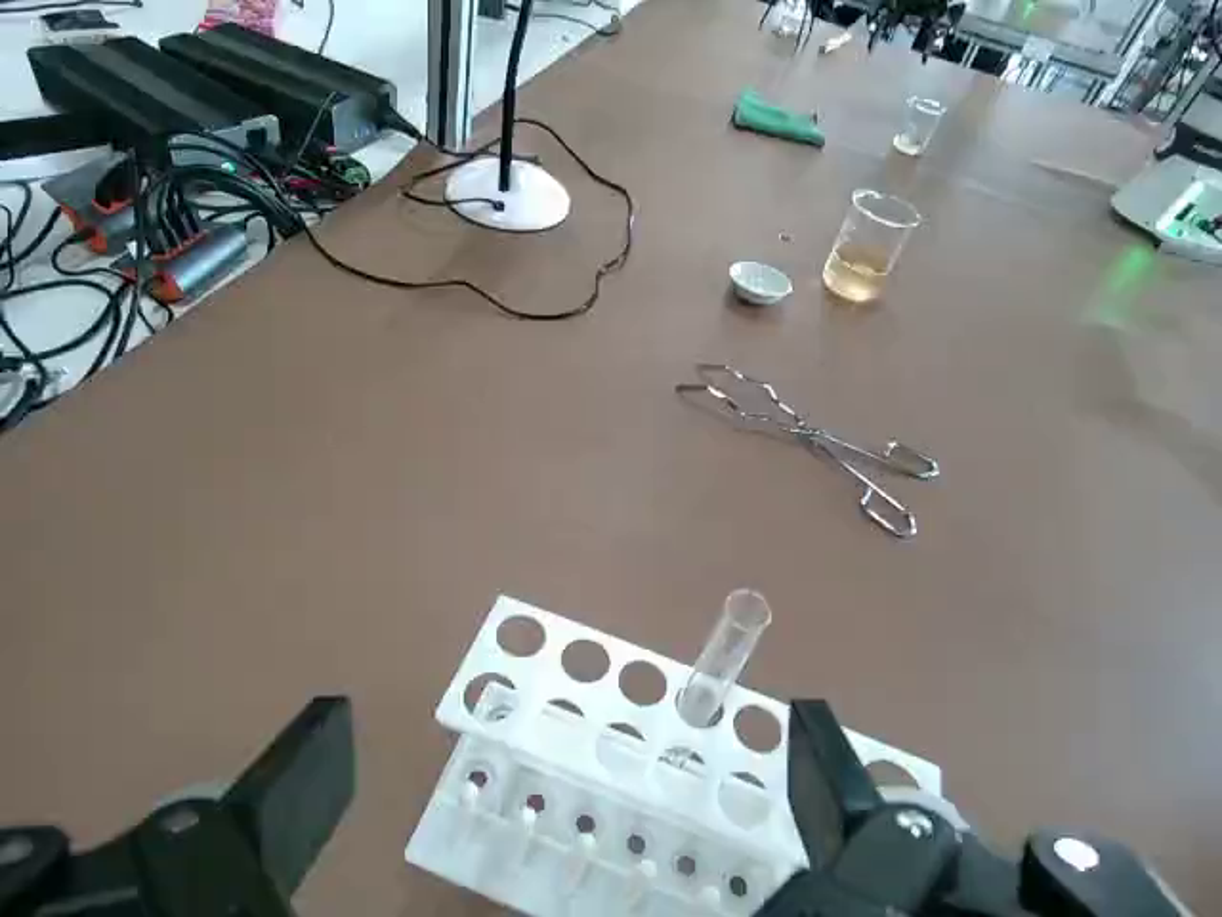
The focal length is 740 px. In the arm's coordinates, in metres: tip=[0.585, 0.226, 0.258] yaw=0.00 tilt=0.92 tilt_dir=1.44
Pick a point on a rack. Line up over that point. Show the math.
Rack: pixel (575, 747)
Where the gripper would land: below the picture
Error right in the picture ≈ 0.016 m
Error up in the picture ≈ 0.065 m
Picture right, in the arm's axes = (cos(yaw), sin(yaw)) = (cos(0.00), sin(0.00)) = (1.000, 0.000)
Picture up, in the arm's axes = (-sin(yaw), cos(yaw)) = (0.000, 1.000)
Move = error right × picture right + error up × picture up = 0.016 × (1.000, 0.000) + 0.065 × (0.000, 1.000) = (0.016, 0.065) m
New position = tip + move = (0.585, 0.226) + (0.016, 0.065) = (0.601, 0.291) m
Distance to move = √(0.016² + 0.065²) = 0.067 m
Lined up before the move (within 0.02 m)? 0.067 ≥ 0.02, so no
